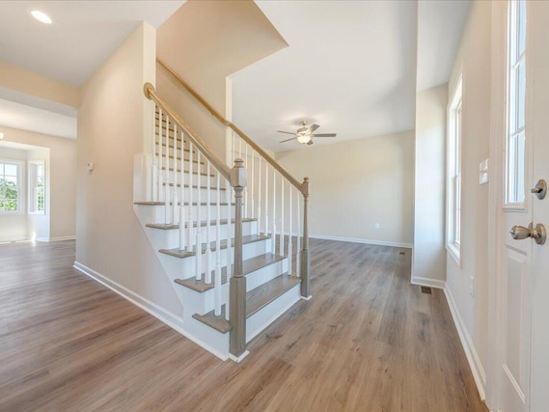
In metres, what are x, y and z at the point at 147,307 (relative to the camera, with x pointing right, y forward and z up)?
(-1.14, 1.96, -0.90)

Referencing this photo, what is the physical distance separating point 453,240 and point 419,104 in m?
1.61

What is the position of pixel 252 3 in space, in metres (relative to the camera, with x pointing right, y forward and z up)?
(-0.26, 2.58, 2.31)

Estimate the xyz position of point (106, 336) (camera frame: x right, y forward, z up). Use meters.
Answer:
(-1.22, 1.58, -0.94)

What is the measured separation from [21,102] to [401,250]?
265 inches

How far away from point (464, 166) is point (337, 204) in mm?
4353

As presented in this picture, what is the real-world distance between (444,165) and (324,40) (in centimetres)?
191

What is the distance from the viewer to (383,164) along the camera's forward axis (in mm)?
5582

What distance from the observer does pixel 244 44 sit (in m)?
2.71

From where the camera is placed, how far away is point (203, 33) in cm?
305

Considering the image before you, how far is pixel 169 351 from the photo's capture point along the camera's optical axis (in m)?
1.46

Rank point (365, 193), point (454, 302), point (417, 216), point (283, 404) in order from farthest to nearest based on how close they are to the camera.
point (365, 193) → point (417, 216) → point (454, 302) → point (283, 404)

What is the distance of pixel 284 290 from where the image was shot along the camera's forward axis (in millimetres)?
2016

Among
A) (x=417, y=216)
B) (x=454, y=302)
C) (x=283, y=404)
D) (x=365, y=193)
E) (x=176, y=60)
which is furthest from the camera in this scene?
(x=365, y=193)

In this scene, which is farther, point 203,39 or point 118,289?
point 203,39

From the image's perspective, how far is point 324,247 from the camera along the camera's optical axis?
5100mm

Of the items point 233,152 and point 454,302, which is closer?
point 454,302

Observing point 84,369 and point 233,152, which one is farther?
point 233,152

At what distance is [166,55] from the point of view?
3.52 meters

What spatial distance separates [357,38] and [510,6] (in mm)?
1527

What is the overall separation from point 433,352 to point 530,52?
167 centimetres

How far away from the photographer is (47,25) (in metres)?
2.05

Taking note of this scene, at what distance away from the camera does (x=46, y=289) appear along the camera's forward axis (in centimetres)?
231
